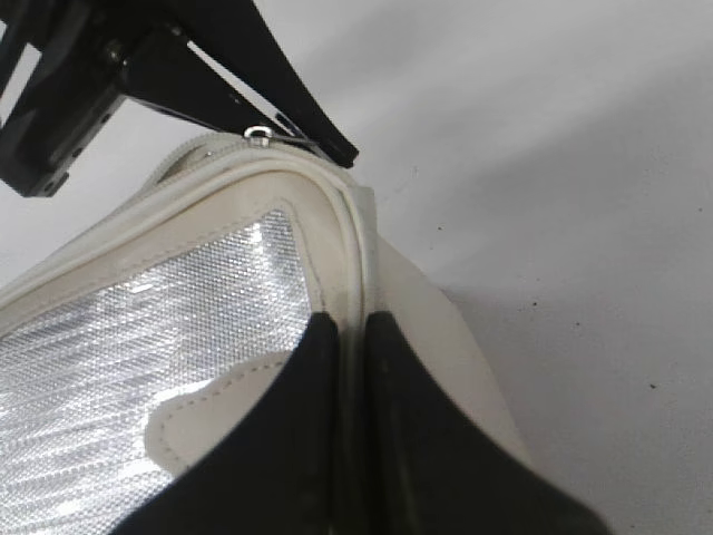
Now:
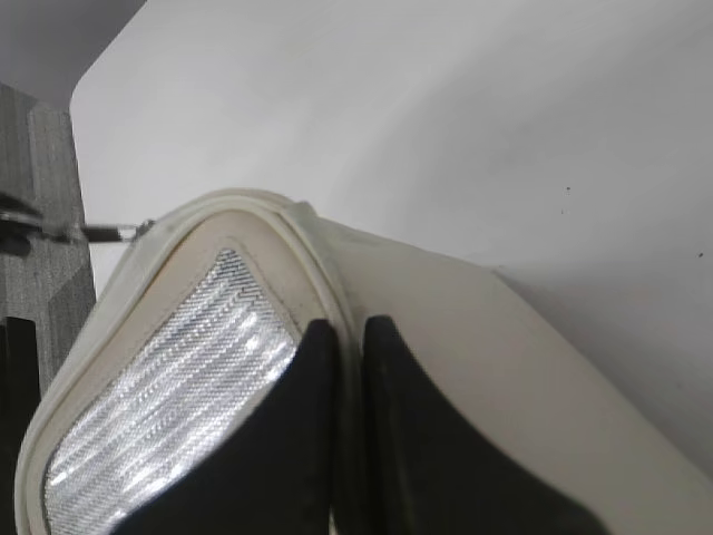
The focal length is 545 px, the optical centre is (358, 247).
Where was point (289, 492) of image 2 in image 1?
on the gripper
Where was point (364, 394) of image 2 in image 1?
on the gripper
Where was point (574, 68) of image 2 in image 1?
[502, 138]
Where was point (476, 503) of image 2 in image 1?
on the gripper
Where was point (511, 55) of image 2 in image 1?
[452, 110]
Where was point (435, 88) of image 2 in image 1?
[377, 120]
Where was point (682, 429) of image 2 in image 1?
hidden
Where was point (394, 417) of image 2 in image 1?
on the gripper
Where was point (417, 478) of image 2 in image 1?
on the gripper
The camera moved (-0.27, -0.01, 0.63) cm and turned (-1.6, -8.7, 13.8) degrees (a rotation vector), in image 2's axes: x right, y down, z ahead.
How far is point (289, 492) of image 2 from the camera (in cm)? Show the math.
Match in image 1: it moves with the camera, so can't triangulate
Estimated depth ≈ 6.2 cm
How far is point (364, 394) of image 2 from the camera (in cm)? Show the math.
Match in image 1: it moves with the camera, so can't triangulate
Estimated depth ≈ 10.1 cm
